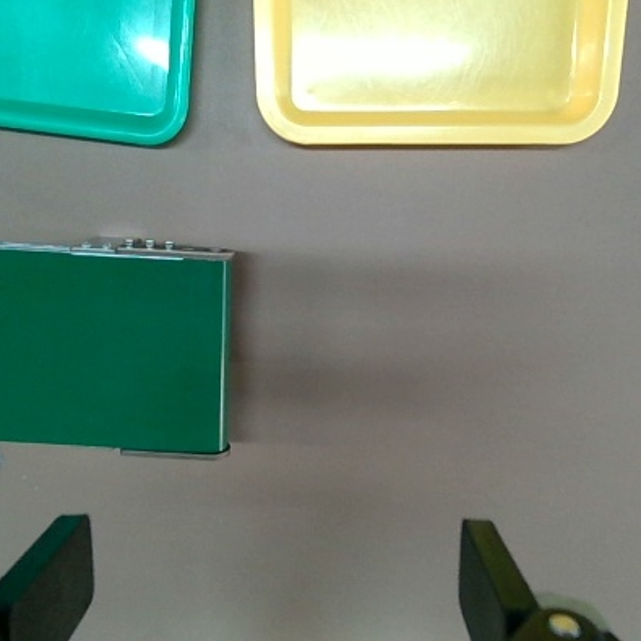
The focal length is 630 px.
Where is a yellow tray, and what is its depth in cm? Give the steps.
Location: (411, 28)
Endpoints: (255, 29), (623, 29)
Apparent size = 623 − 255 = 368 px
True size ≈ 26.5 cm
Distance = focal length × true size ÷ apparent size = 630 × 26.5 ÷ 368 = 45.4 cm
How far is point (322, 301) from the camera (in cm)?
52.0
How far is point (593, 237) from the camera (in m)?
0.506
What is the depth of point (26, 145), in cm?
49.2
